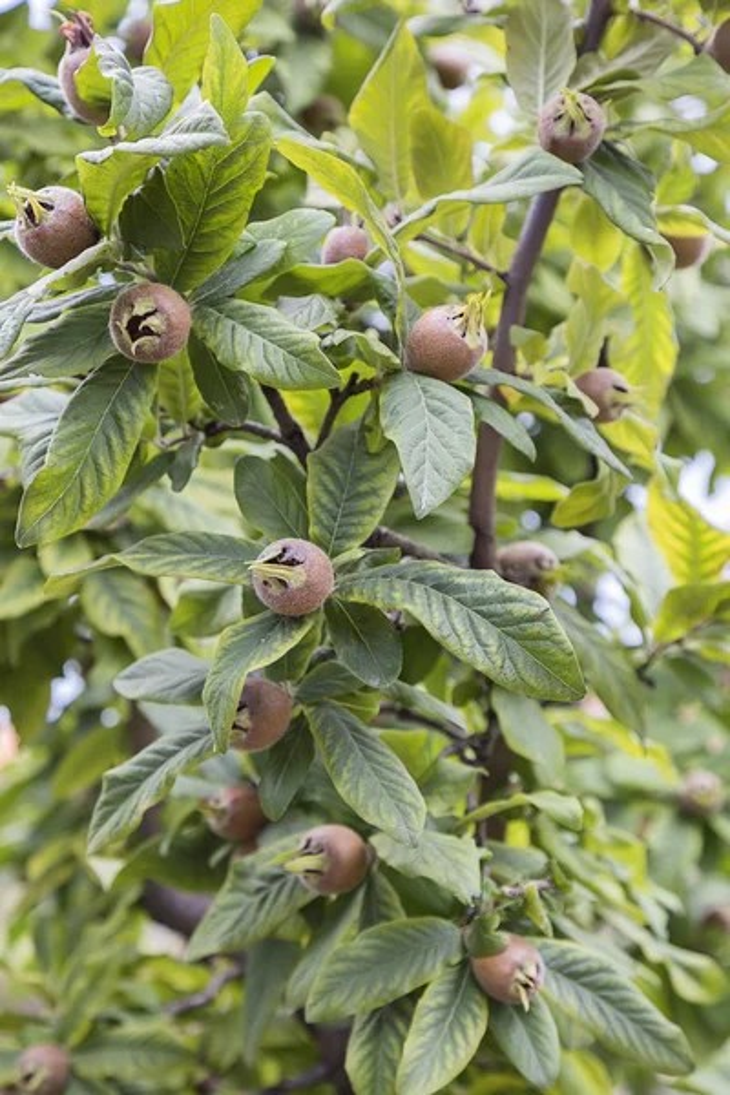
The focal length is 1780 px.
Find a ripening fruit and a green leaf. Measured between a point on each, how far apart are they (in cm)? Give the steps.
Ripening fruit: pixel (73, 64), depth ≈ 71.7 cm
Green leaf: pixel (479, 623), depth ≈ 66.5 cm
Gap across the image ≈ 27.4 cm
Depth gap = 71.7 − 66.5 = 5.2 cm
Distance = √(gap across the image² + depth gap²) = √(27.4² + 5.2²) = 27.9 cm
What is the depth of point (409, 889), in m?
0.793
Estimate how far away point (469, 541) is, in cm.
82.5
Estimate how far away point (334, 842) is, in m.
0.759
